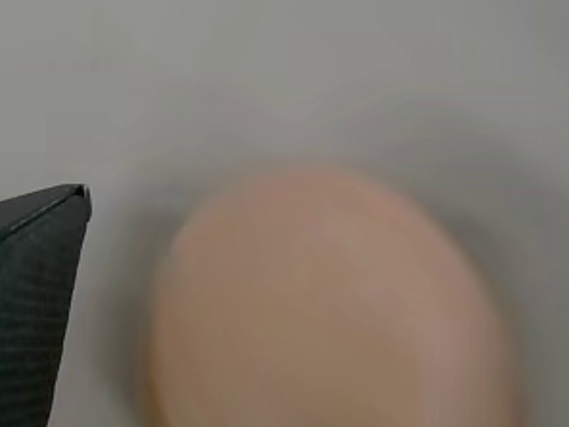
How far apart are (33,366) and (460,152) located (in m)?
0.071

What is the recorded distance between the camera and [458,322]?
0.086 meters

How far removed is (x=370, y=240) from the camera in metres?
0.088

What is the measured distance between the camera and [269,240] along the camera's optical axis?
3.42 inches

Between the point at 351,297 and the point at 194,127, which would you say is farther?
the point at 194,127

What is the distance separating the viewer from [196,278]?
3.41 inches

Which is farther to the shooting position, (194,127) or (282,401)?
(194,127)

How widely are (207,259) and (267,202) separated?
10 mm

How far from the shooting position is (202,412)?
0.259 ft

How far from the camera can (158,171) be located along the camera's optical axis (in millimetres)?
118

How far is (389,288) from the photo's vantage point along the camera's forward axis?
0.276 feet

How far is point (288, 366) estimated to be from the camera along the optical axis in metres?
0.078

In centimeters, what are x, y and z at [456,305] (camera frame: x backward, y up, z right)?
(-8.8, -1.1, 2.0)

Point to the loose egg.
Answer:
(338, 393)

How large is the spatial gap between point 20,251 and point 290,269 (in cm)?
2.8

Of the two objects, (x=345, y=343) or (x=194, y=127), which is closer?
(x=345, y=343)

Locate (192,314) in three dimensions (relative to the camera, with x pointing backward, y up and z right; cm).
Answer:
(-8.4, -1.1, -1.0)
